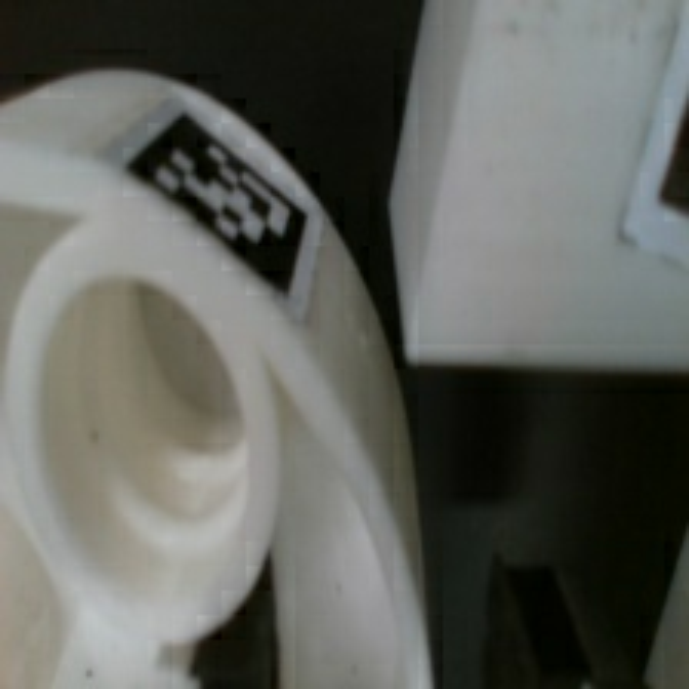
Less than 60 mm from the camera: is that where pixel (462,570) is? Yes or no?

No.

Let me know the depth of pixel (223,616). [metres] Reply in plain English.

From the viewpoint of this photo, pixel (223,616) is 0.064 m away.

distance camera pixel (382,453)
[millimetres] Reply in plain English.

From the viewpoint of this photo, pixel (382,453) is 63 mm away.

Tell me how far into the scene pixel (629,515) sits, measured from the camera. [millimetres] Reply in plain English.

From where the picture was taken, pixel (629,515) is about 95 mm away.

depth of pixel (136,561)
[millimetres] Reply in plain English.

In this image, the depth of pixel (136,561) is roughly 65 mm.

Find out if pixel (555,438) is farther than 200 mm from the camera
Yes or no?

No.

